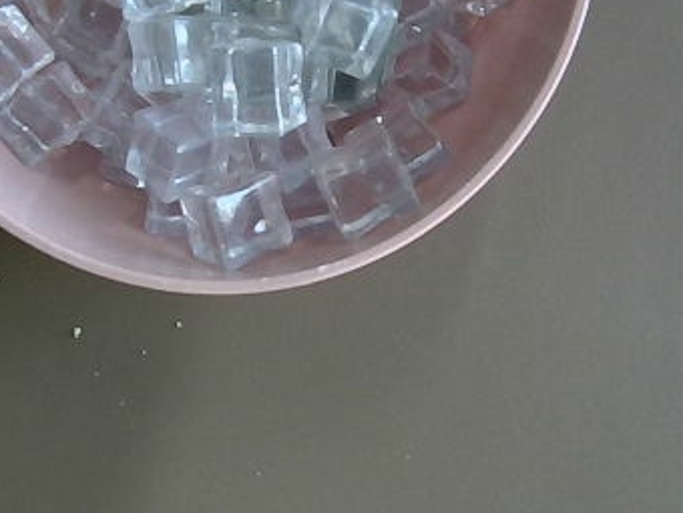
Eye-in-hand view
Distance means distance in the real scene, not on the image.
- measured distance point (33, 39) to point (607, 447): 24.4 centimeters.
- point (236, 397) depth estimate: 34.3 centimeters.
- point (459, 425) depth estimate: 34.5 centimeters.
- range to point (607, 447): 34.7 centimeters.
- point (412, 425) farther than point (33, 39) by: 7.1 centimeters.
